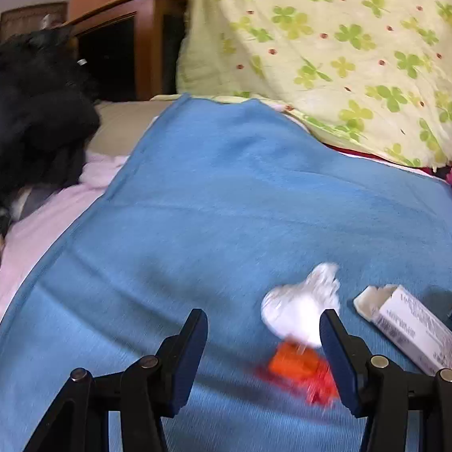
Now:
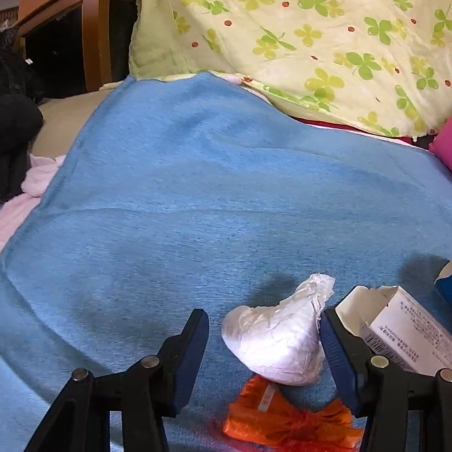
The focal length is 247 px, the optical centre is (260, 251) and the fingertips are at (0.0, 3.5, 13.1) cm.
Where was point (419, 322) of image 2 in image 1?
[415, 309]
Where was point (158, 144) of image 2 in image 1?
[213, 159]
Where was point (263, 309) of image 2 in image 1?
[298, 291]
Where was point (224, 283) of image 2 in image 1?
[273, 270]
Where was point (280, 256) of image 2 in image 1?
[315, 255]
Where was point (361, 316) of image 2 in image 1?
[372, 305]
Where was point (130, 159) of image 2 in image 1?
[188, 168]
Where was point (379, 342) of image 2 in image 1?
[385, 322]
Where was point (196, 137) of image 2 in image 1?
[247, 157]
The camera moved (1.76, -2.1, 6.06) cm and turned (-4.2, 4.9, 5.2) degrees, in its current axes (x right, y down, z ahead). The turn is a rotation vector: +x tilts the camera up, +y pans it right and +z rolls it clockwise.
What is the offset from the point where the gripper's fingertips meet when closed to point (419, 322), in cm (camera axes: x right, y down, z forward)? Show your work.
Match in image 1: (415, 309)
Lens distortion: too large to triangulate
Estimated depth ≈ 11.9 cm
Right of the camera ≈ 9.4 cm
Down from the camera ≈ 4.2 cm
Offset = (right, down, depth) − fingertips = (9.4, 4.2, 11.9) − (0.0, 3.5, 13.1) = (9.4, 0.7, -1.2) cm
If I closed now, would that point be between the fingertips? no
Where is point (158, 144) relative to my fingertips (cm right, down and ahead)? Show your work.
Match in image 1: (213, 159)
Lens distortion: too large to triangulate
Estimated depth ≈ 28.1 cm
Right of the camera ≈ -13.4 cm
Down from the camera ≈ -13.9 cm
Offset = (right, down, depth) − fingertips = (-13.4, -13.9, 28.1) − (0.0, 3.5, 13.1) = (-13.4, -17.4, 15.0) cm
If I closed now, would that point be between the fingertips? no
